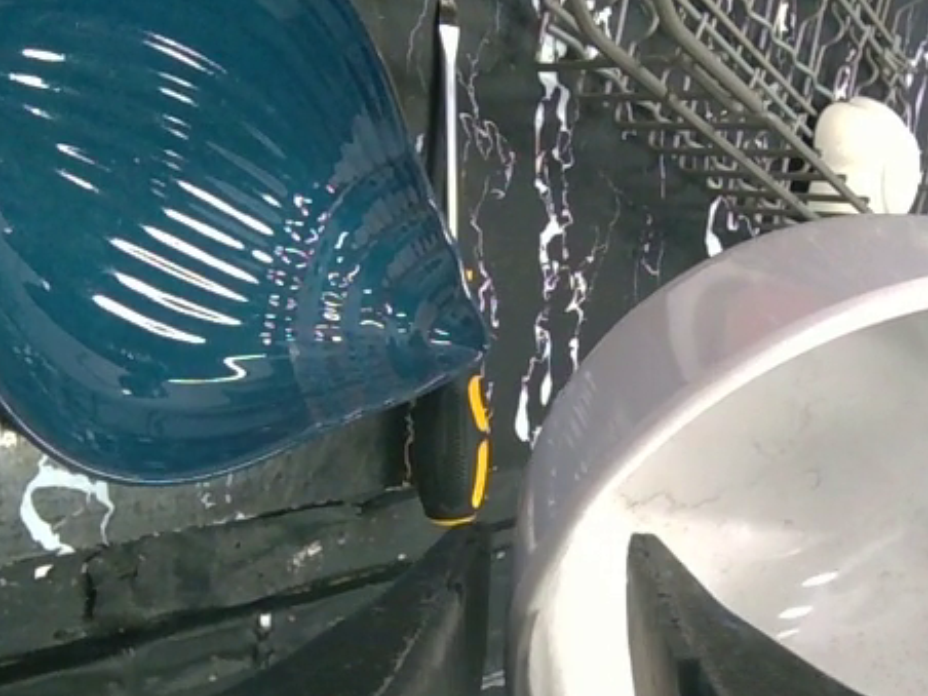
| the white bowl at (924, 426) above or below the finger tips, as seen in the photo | above |
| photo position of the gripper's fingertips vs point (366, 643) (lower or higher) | higher |
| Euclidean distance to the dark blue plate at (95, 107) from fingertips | 0.187 metres |
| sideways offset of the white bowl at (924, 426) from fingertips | 0.067 metres right |
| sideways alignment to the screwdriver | 0.045 metres left |
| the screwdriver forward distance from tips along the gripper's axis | 0.144 metres |
